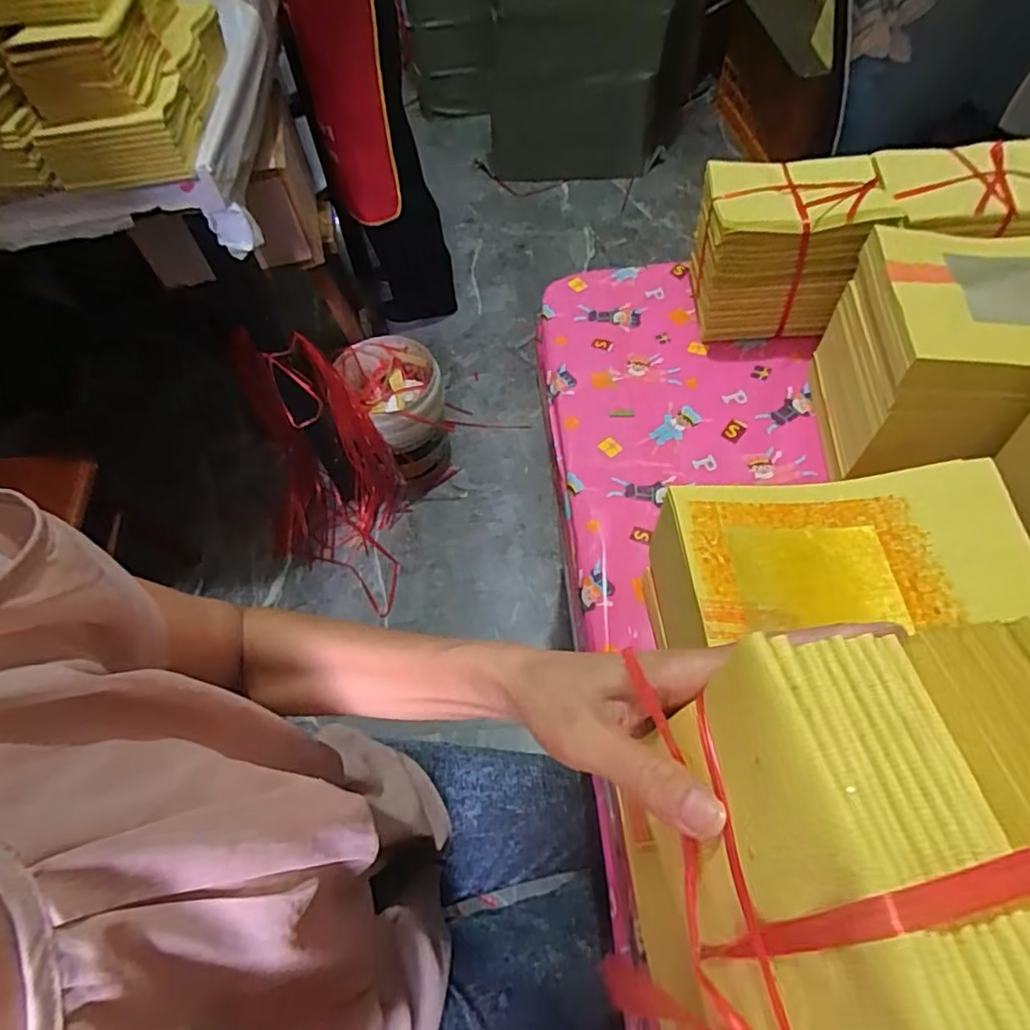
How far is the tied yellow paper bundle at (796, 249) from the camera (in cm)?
64.5
